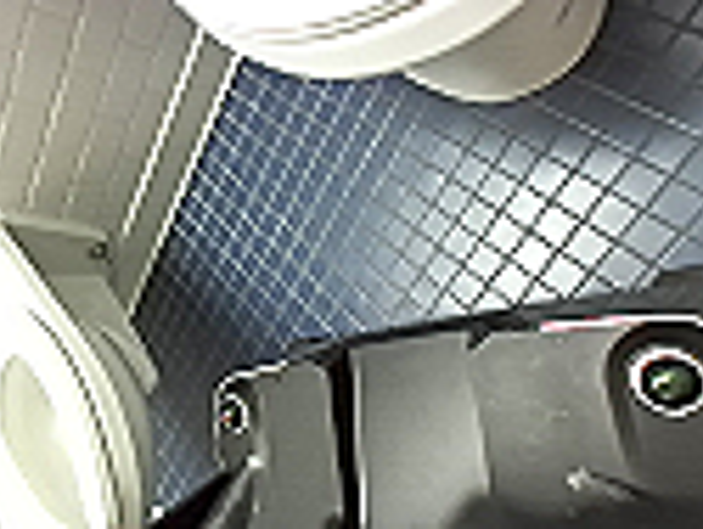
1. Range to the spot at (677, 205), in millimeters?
About 640mm from the camera.
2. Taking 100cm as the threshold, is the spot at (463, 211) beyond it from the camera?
Nope.
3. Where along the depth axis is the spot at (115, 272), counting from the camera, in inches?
Roughly 46.7in.
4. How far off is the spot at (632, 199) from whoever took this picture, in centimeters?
It's roughly 66.9cm from the lens.
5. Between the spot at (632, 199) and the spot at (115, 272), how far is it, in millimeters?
Best guess: 1093mm.
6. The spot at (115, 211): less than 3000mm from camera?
Yep.
